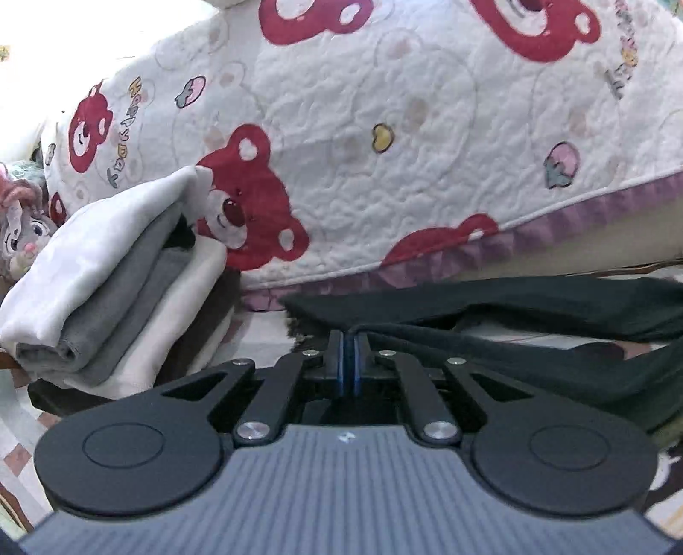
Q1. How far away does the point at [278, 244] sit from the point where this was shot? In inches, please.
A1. approx. 20.5 in

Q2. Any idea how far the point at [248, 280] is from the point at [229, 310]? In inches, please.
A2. approx. 3.1 in

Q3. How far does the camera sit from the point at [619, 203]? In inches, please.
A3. approx. 14.0 in

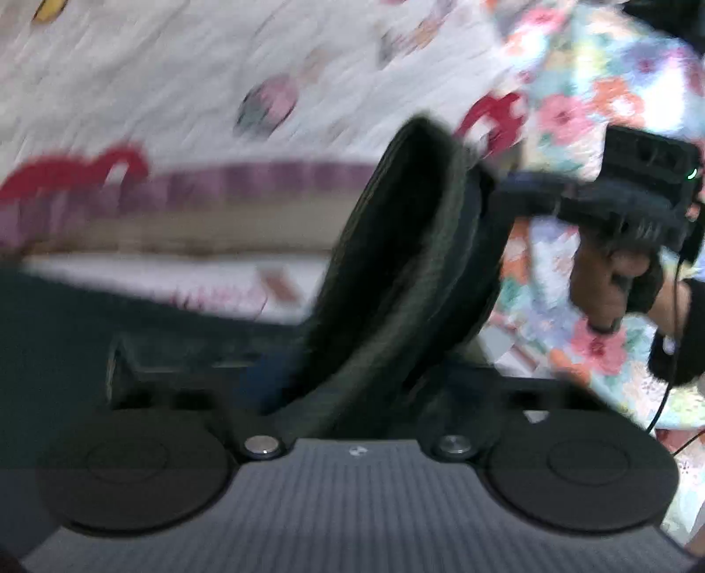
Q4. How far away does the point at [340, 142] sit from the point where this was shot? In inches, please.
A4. approx. 16.5 in

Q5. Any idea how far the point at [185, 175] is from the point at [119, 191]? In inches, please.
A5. approx. 3.0 in

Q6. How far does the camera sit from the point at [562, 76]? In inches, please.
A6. approx. 22.2 in

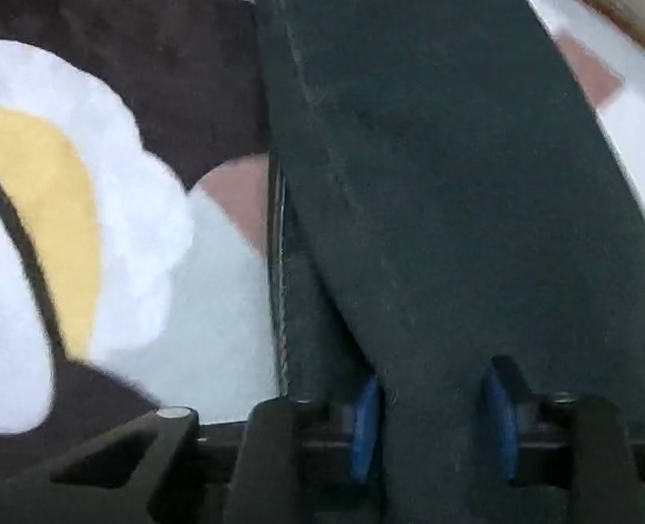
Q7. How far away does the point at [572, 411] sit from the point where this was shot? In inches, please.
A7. approx. 3.5 in

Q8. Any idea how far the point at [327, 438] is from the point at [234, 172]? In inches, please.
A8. approx. 4.8 in

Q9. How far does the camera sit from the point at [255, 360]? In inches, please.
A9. approx. 6.6 in

